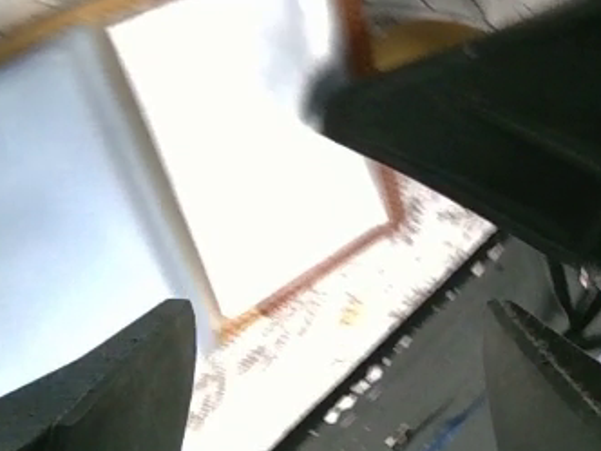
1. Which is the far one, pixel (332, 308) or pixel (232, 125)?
pixel (332, 308)
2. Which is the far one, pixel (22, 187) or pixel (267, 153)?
pixel (267, 153)
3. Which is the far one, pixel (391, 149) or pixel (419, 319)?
pixel (419, 319)
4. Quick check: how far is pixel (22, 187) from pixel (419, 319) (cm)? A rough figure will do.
16 centimeters
